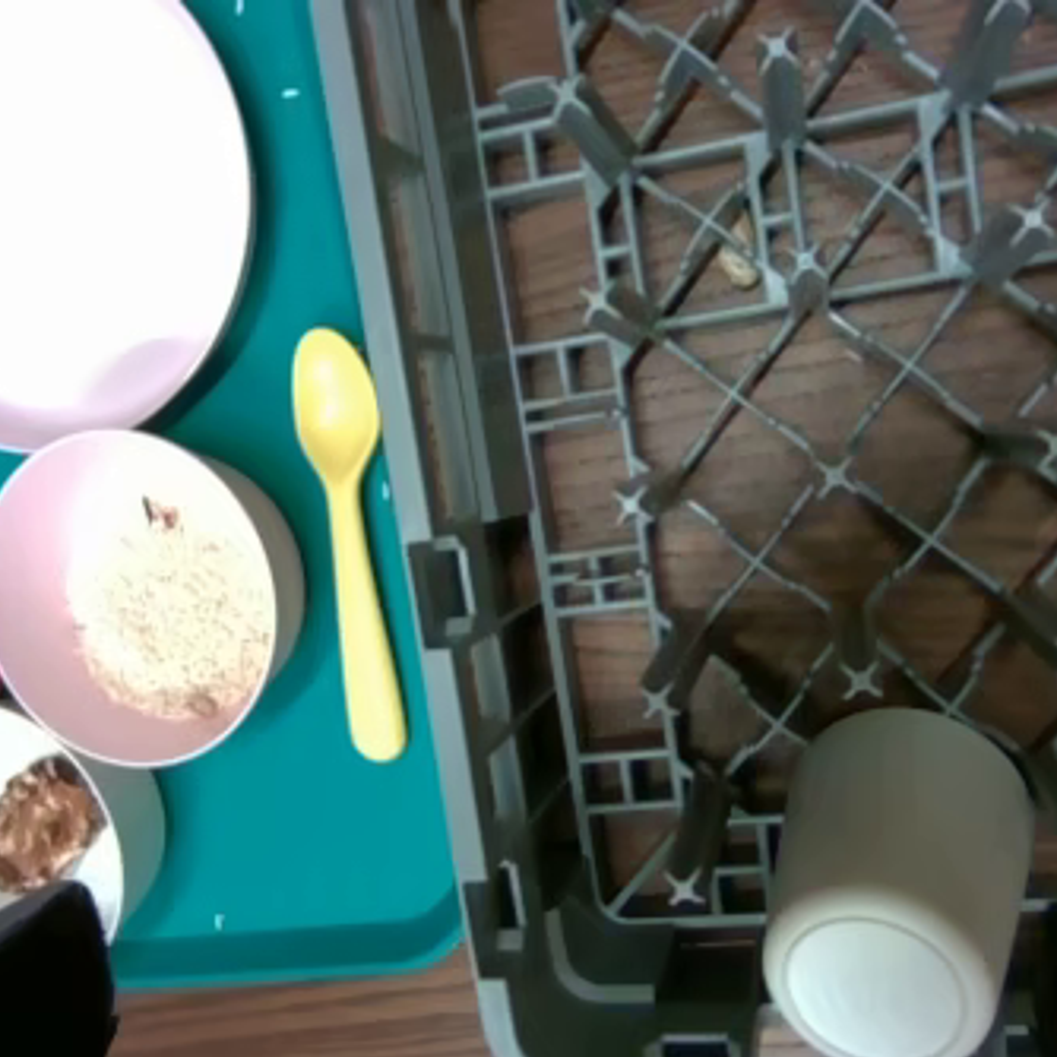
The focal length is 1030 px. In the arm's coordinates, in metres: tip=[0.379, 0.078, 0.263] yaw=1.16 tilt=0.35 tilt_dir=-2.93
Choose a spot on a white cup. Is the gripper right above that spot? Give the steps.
White cup: at (906, 821)
Where the gripper would land: (734, 558)
Error right in the image ~ 0.051 m
Error up in the image ~ -0.057 m
Image right, in the arm's axes = (cos(yaw), sin(yaw)) = (cos(1.16), sin(1.16)) = (0.399, 0.917)
Image up, in the arm's axes = (-sin(yaw), cos(yaw)) = (-0.917, 0.399)
Move = error right * image right + error up * image up = 0.051 * (0.399, 0.917) + (-0.057) * (-0.917, 0.399) = (0.073, 0.024) m
Target = tip + move = (0.379, 0.078) + (0.073, 0.024) = (0.452, 0.102) m
Length of the move = sqrt(0.073**2 + 0.024**2) = 0.077 m
Lined up (within 0.02 m)? 0.077 >= 0.02, so no
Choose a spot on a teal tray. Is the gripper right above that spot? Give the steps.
Teal tray: at (302, 890)
Where the gripper would land: (734, 558)
Error right in the image ~ -0.169 m
Error up in the image ~ -0.142 m
Image right, in the arm's axes = (cos(yaw), sin(yaw)) = (cos(1.16), sin(1.16)) = (0.399, 0.917)
Image up, in the arm's axes = (-sin(yaw), cos(yaw)) = (-0.917, 0.399)
Move = error right * image right + error up * image up = -0.169 * (0.399, 0.917) + (-0.142) * (-0.917, 0.399) = (0.063, -0.212) m
Target = tip + move = (0.379, 0.078) + (0.063, -0.212) = (0.442, -0.134) m
Length of the move = sqrt(0.063**2 + (-0.212)**2) = 0.221 m
Lined up (within 0.02 m)? 0.221 >= 0.02, so no
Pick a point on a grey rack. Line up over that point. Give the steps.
Grey rack: at (982, 346)
Where the gripper would land: (734, 558)
Error right in the image ~ 0.076 m
Error up in the image ~ 0.069 m
Image right, in the arm's axes = (cos(yaw), sin(yaw)) = (cos(1.16), sin(1.16)) = (0.399, 0.917)
Image up, in the arm's axes = (-sin(yaw), cos(yaw)) = (-0.917, 0.399)
Move = error right * image right + error up * image up = 0.076 * (0.399, 0.917) + 0.069 * (-0.917, 0.399) = (-0.033, 0.097) m
Target = tip + move = (0.379, 0.078) + (-0.033, 0.097) = (0.346, 0.175) m
Length of the move = sqrt((-0.033)**2 + 0.097**2) = 0.102 m
Lined up before the move (within 0.02 m)? 0.102 >= 0.02, so no
